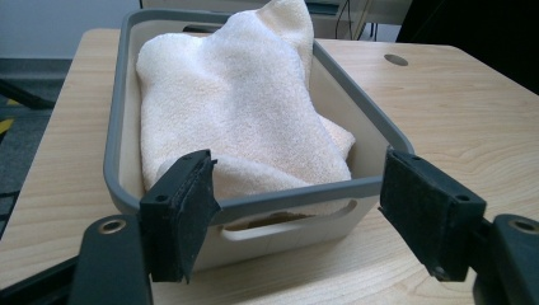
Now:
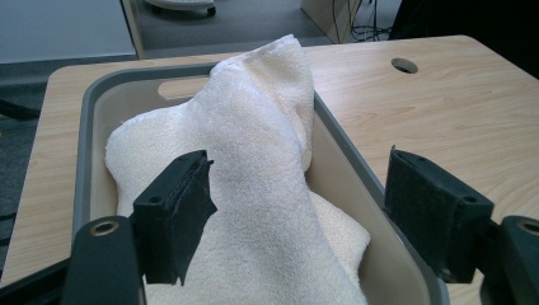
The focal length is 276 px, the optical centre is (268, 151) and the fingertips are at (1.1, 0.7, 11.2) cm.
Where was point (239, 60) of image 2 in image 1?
[252, 11]
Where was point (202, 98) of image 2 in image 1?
[220, 32]
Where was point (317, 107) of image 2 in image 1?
[316, 51]
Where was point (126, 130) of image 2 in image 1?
[157, 40]
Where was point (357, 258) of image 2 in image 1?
[345, 153]
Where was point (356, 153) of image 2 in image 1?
[351, 80]
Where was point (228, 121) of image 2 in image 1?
[242, 40]
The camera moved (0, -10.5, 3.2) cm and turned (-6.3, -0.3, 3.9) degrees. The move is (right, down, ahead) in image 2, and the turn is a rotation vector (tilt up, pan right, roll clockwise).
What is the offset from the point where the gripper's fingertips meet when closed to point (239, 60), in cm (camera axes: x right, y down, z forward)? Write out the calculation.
Match in image 1: (252, 11)
Lens distortion: small
With the camera's turn undone = (252, 11) rotated by (6.3, 0.3, -3.9) degrees = (241, -28)
Shift in y = -28 − 60 = -88 px
Pixels from centre = -28 − 151 = -179 px
Depth = (focal length × move down − pixels from centre × move ahead) ÷ shift = (276 × (-10.5) − (-179) × 3.2) ÷ (-88) = (-2898 − (-572.8)) ÷ (-88) = -2325.2 ÷ (-88) = 26.4 cm
Right of the camera = (x − centre x) × depth ÷ focal length = (239 − 268) × 26.4 ÷ 276 = -2.8 cm
Down from the camera = (y − centre y) × depth ÷ focal length = (60 − 151) × 26.4 ÷ 276 = -8.7 cm
From the fingertips = (right, down, depth) − fingertips = (-2.8, -8.7, 26.4) − (1.1, 0.7, 11.2) = (-3.9, -9.4, 15.2) cm
Would closing now pinch that exact spot? no
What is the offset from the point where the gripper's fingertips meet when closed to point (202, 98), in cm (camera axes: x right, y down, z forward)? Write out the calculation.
Match in image 1: (220, 32)
Lens distortion: small
With the camera's turn undone = (220, 32) rotated by (6.3, 0.3, -3.9) degrees = (209, -2)
Shift in y = -2 − 98 = -100 px
Pixels from centre = -2 − 151 = -153 px
Depth = (focal length × move down − pixels from centre × move ahead) ÷ shift = (276 × (-10.5) − (-153) × 3.2) ÷ (-100) = (-2898 − (-489.6)) ÷ (-100) = -2408.4 ÷ (-100) = 24.1 cm
Right of the camera = (x − centre x) × depth ÷ focal length = (202 − 268) × 24.1 ÷ 276 = -5.8 cm
Down from the camera = (y − centre y) × depth ÷ focal length = (98 − 151) × 24.1 ÷ 276 = -4.6 cm
From the fingertips = (right, down, depth) − fingertips = (-5.8, -4.6, 24.1) − (1.1, 0.7, 11.2) = (-6.9, -5.3, 12.9) cm
Would closing now pinch that exact spot? no
